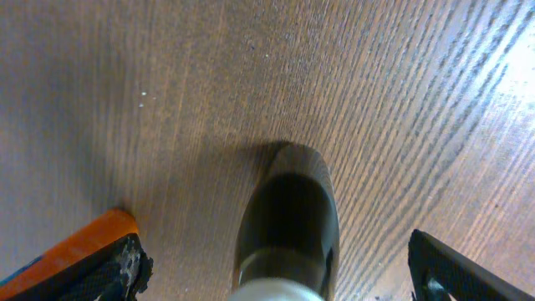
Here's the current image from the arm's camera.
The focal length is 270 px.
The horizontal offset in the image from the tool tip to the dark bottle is 0.7 centimeters right.
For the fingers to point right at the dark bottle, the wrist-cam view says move up.
